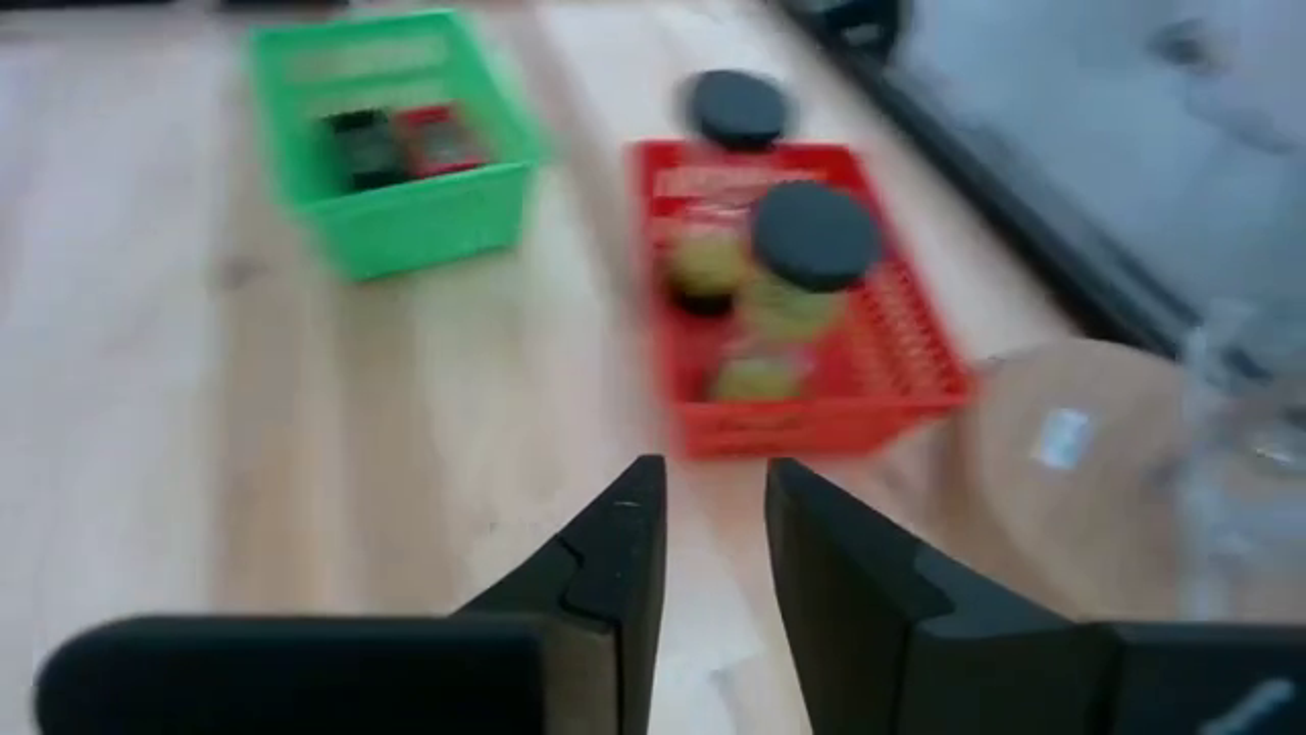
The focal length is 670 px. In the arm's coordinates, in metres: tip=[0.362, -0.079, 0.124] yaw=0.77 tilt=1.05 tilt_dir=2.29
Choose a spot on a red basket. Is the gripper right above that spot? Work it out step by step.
Red basket: at (890, 378)
Going straight down, the gripper lands at: (651, 697)
Offset right in the image ≈ 0.099 m
Offset up in the image ≈ 0.121 m
Image right, in the arm's axes = (cos(yaw), sin(yaw)) = (cos(0.77), sin(0.77)) = (0.718, 0.696)
Image up, in the arm's axes = (-sin(yaw), cos(yaw)) = (-0.696, 0.718)
Move = offset right * image right + offset up * image up = 0.099 * (0.718, 0.696) + 0.121 * (-0.696, 0.718) = (-0.013, 0.156) m
Goal = tip + move = (0.362, -0.079) + (-0.013, 0.156) = (0.349, 0.077) m
Distance to move = sqrt((-0.013)^2 + 0.156^2) = 0.157 m
Lined up (within 0.02 m)? 0.157 >= 0.02, so no
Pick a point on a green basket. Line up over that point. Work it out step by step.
Green basket: at (392, 62)
Going straight down, the gripper lands at: (651, 697)
Offset right in the image ≈ -0.151 m
Offset up in the image ≈ 0.316 m
Image right, in the arm's axes = (cos(yaw), sin(yaw)) = (cos(0.77), sin(0.77)) = (0.718, 0.696)
Image up, in the arm's axes = (-sin(yaw), cos(yaw)) = (-0.696, 0.718)
Move = offset right * image right + offset up * image up = -0.151 * (0.718, 0.696) + 0.316 * (-0.696, 0.718) = (-0.328, 0.122) m
Goal = tip + move = (0.362, -0.079) + (-0.328, 0.122) = (0.034, 0.043) m
Distance to move = sqrt((-0.328)^2 + 0.122^2) = 0.350 m
Lined up already (within 0.02 m)? 0.350 >= 0.02, so no
